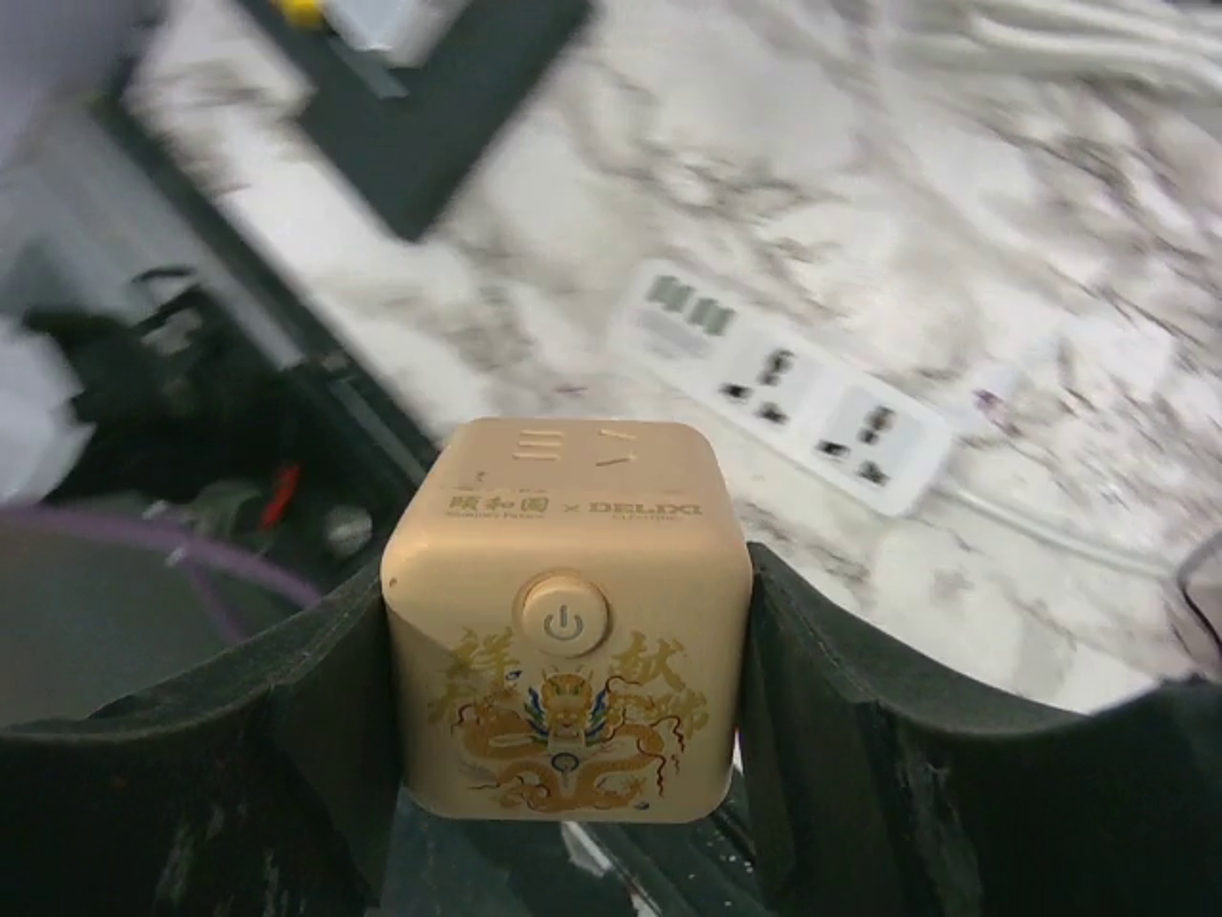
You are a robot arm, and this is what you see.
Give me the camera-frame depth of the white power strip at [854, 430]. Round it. 13 inches
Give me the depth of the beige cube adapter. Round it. 4 inches
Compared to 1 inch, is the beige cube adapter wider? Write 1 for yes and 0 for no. 1
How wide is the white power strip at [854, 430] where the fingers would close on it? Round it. 2 inches
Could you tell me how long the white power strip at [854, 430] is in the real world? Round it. 6 inches
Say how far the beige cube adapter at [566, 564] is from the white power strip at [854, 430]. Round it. 9 inches
